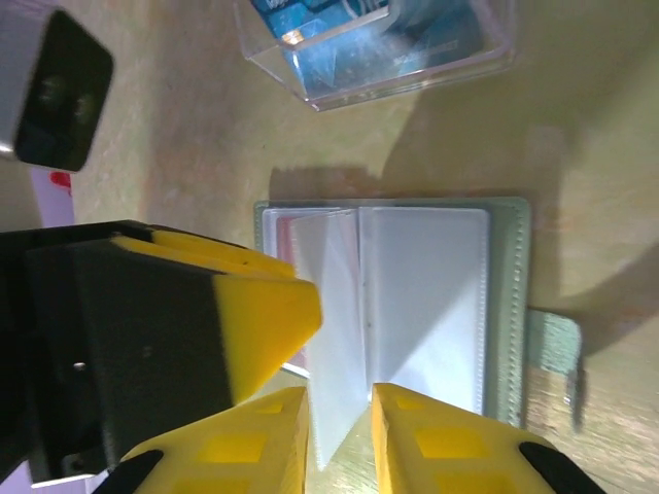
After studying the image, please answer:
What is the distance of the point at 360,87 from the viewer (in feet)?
0.600

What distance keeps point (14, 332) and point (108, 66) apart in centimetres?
8.9

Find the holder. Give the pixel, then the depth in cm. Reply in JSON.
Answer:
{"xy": [505, 298], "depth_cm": 14.8}

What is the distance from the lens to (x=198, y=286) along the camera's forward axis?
3.90 inches

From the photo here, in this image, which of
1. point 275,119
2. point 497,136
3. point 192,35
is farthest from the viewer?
point 192,35

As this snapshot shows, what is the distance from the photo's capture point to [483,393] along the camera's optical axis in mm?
156

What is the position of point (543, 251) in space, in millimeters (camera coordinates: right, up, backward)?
(76, -1, -143)

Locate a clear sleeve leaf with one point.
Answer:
(335, 309)

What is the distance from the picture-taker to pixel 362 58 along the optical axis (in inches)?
6.57

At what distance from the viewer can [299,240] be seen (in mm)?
147

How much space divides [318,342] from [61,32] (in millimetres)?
130

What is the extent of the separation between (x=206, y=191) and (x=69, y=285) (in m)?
0.209

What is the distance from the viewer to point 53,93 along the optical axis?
11.3 centimetres

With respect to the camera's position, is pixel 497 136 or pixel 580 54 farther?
pixel 497 136

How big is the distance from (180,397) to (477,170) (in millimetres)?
130

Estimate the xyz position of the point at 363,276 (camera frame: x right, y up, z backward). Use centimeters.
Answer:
(1.5, -1.4, -19.1)

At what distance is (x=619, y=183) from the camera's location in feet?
0.412

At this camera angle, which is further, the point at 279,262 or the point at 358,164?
the point at 358,164

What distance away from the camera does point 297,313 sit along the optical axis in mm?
118
